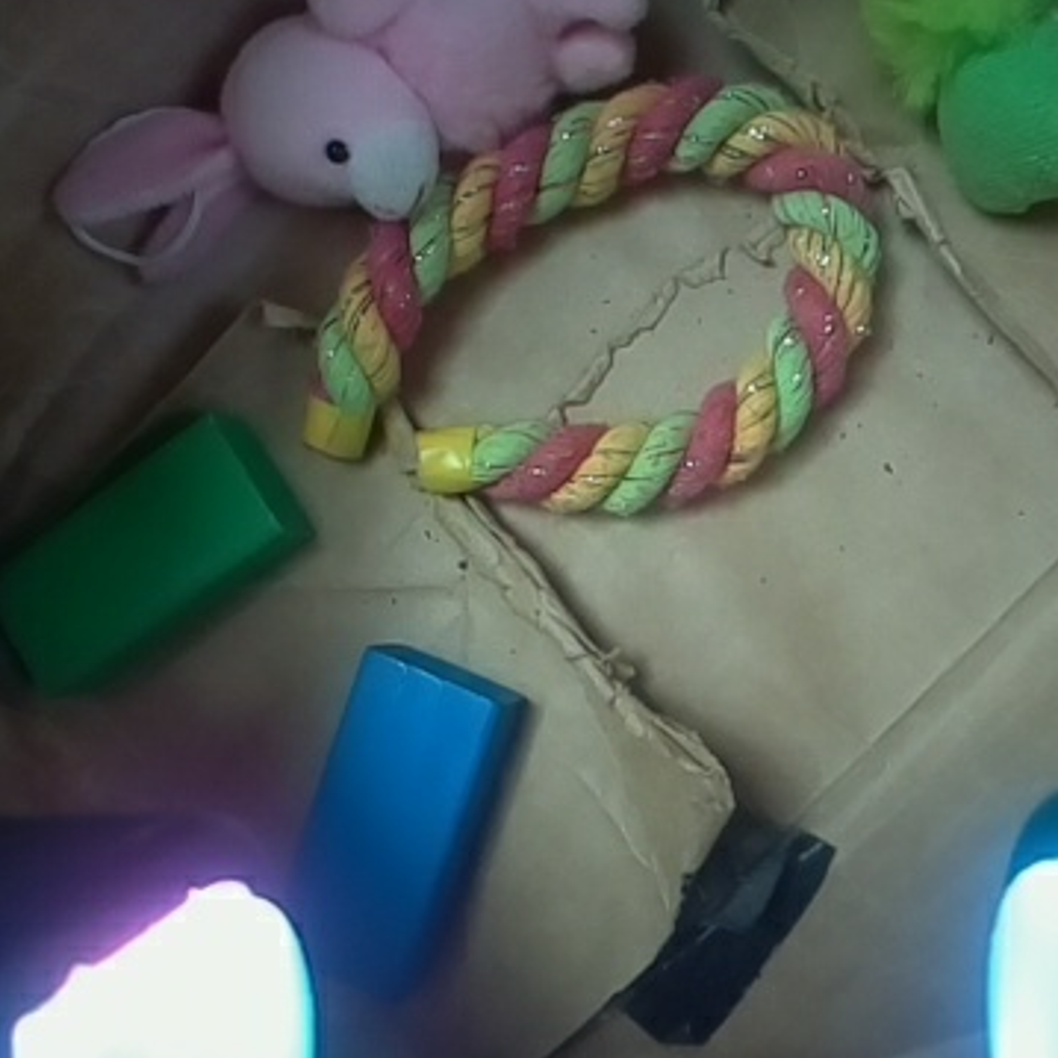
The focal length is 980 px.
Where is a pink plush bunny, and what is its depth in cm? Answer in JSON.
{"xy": [408, 81], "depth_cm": 19.4}
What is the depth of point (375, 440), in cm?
23.1
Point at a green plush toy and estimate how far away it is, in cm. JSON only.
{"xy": [997, 25], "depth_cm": 18.2}
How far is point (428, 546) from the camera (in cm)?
22.9
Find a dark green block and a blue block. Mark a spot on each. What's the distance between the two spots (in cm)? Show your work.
Dark green block: at (145, 549), depth ≈ 21.3 cm
Blue block: at (408, 800), depth ≈ 20.8 cm
Gap across the image ≈ 8.0 cm
Depth gap = 21.3 − 20.8 = 0.5 cm
Total distance = √(gap across the image² + depth gap²) = √(8.0² + 0.5²) = 8.0 cm
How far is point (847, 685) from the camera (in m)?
0.219
